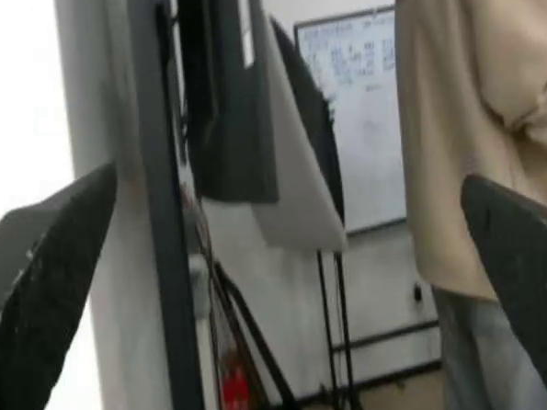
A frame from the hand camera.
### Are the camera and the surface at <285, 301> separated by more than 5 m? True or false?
false

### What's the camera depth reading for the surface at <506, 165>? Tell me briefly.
The camera is 0.96 m from the surface at <506, 165>.

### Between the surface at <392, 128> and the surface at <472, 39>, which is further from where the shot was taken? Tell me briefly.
The surface at <392, 128> lies farther out.

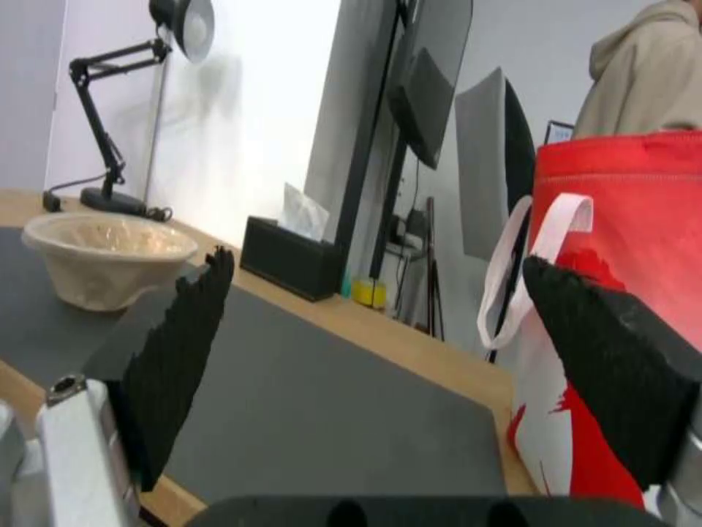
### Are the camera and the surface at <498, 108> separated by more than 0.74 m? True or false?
true

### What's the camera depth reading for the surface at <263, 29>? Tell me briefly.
The camera is 0.97 m from the surface at <263, 29>.

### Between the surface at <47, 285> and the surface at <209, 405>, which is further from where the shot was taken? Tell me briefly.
The surface at <47, 285> lies farther out.

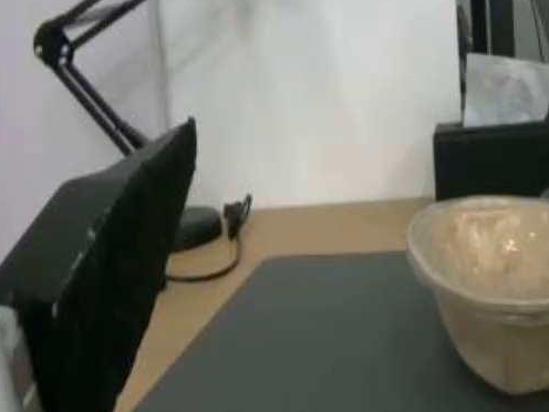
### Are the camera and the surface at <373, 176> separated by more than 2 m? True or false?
false

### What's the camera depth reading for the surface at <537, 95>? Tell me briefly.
The camera is 0.70 m from the surface at <537, 95>.

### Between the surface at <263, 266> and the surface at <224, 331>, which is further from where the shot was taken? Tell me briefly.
The surface at <263, 266> lies farther out.

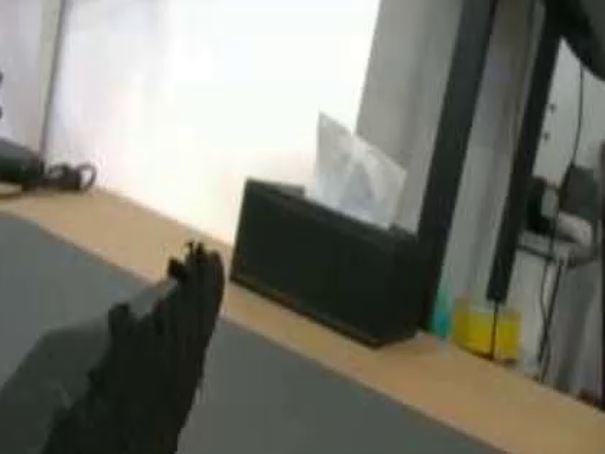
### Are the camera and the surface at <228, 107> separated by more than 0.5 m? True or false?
true

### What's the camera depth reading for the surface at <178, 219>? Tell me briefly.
The camera is 1.12 m from the surface at <178, 219>.

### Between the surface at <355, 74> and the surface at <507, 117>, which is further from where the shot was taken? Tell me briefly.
The surface at <507, 117> lies farther out.

